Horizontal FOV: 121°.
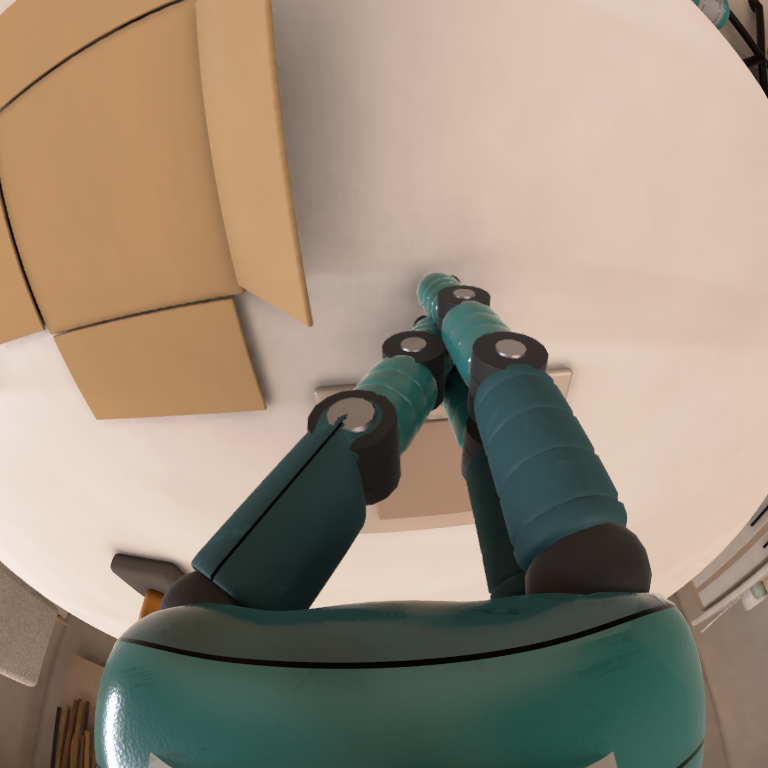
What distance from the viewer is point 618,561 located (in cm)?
3.6

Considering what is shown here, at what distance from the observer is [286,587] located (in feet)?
0.17

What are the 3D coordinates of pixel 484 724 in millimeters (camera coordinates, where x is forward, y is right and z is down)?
(19, 8, 27)

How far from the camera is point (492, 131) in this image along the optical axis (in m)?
0.11

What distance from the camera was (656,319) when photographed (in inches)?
6.04

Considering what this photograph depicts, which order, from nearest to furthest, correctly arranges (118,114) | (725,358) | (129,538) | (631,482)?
(118,114) → (725,358) → (631,482) → (129,538)

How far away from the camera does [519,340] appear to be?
3.14 inches

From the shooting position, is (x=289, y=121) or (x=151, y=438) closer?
(x=289, y=121)

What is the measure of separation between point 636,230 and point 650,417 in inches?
5.17

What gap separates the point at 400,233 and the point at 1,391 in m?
0.30

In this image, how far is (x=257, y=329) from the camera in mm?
152

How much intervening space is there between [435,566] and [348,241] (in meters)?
0.28

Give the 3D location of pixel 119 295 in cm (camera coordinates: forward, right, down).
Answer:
(13.4, -12.2, -4.1)

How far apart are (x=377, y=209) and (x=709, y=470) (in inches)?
14.79

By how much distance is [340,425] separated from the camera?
0.07 m

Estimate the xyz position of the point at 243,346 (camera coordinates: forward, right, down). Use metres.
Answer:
(0.151, -0.062, -0.016)

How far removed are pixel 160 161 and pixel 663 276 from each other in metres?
0.23

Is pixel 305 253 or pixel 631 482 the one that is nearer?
pixel 305 253

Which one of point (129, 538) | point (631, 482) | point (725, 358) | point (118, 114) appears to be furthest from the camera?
point (129, 538)

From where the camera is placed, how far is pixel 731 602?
1280 mm

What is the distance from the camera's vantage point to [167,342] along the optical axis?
0.483 feet

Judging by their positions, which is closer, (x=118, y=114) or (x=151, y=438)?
(x=118, y=114)

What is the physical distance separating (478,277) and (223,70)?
122 mm
